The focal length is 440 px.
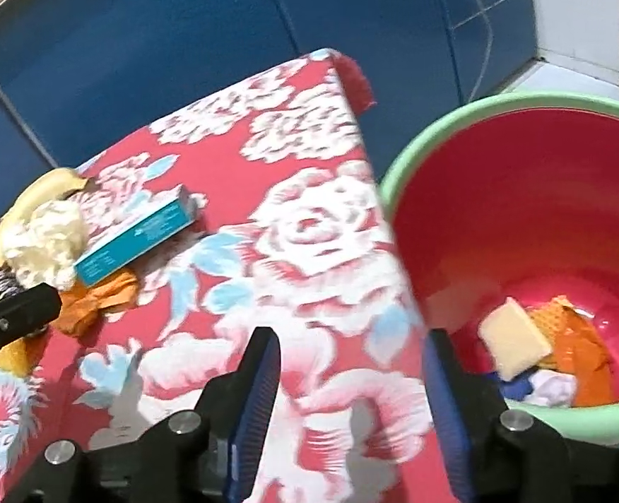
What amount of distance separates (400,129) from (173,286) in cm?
82.2

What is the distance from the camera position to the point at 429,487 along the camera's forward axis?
140mm

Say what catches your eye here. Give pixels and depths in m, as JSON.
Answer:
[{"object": "white-and-blue wad", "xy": [545, 390], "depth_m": 0.319}, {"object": "pale yellow sponge", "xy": [513, 337], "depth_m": 0.382}]

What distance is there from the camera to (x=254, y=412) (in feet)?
0.305

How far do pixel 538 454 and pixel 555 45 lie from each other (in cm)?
136.8

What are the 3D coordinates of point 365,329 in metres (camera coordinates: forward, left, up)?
(0.195, -0.025, -0.036)

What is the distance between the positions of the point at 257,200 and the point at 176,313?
0.092 metres

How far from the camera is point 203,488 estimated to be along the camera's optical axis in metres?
0.069

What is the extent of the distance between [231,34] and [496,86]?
78.9 cm

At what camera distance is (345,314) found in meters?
0.204

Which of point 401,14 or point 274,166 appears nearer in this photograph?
point 274,166

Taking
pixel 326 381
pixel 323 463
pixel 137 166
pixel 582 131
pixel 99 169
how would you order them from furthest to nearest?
pixel 99 169, pixel 137 166, pixel 582 131, pixel 326 381, pixel 323 463

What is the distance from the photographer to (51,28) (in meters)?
0.496

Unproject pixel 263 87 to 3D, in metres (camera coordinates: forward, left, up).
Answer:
(0.403, 0.047, 0.159)

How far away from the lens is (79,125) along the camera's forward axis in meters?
0.599

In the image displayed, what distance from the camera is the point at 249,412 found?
89 millimetres

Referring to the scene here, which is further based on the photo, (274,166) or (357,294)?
(274,166)

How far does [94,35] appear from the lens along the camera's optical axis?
0.539 metres
